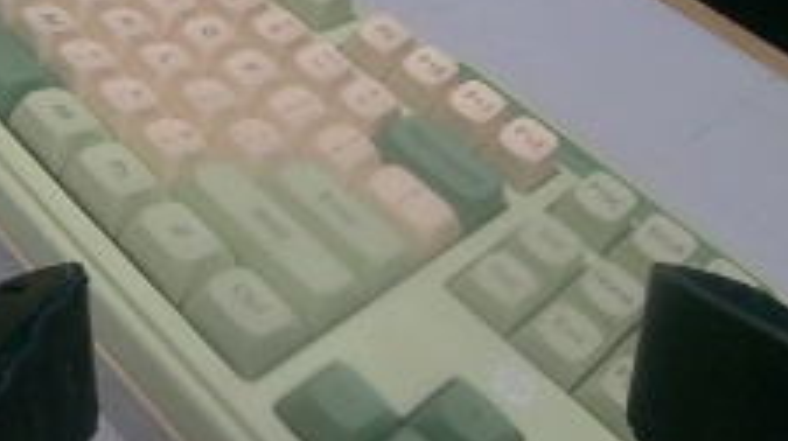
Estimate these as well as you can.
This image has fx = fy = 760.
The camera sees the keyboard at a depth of 7.0 inches.
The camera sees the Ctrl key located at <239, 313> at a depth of 6.3 inches.
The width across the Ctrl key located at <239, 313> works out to 0.9 inches.
